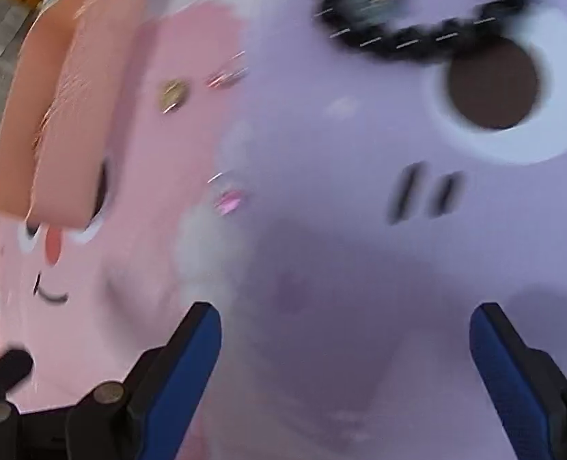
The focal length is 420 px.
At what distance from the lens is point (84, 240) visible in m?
0.260

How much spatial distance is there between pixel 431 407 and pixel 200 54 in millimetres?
207

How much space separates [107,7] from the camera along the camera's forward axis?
0.241m

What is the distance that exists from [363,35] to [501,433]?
15.5 cm

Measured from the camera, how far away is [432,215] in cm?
13.7

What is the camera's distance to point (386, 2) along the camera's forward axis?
15.2cm

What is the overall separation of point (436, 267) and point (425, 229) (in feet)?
0.045

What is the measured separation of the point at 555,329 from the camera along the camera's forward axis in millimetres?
109

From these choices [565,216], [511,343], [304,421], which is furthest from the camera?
[304,421]

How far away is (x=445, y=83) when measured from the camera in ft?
0.456

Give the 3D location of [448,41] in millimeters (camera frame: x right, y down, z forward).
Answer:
(57, -67, 129)

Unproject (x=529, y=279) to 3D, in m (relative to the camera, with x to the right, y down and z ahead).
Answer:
(0.078, 0.017, 0.116)

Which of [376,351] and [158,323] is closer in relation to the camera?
[376,351]

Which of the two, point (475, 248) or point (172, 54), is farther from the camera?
point (172, 54)

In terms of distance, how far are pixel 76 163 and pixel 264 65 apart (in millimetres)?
141

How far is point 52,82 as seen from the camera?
0.323 meters

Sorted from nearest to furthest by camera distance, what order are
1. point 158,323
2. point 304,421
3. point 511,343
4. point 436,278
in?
point 511,343 → point 436,278 → point 304,421 → point 158,323

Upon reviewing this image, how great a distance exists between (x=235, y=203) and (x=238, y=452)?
0.114 meters

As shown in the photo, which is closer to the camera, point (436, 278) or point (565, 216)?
point (565, 216)

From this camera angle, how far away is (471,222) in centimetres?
12.9

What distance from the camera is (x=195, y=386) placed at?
0.099 metres

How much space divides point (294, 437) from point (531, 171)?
0.445 feet

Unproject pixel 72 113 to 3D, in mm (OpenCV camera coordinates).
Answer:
(-137, -70, 236)
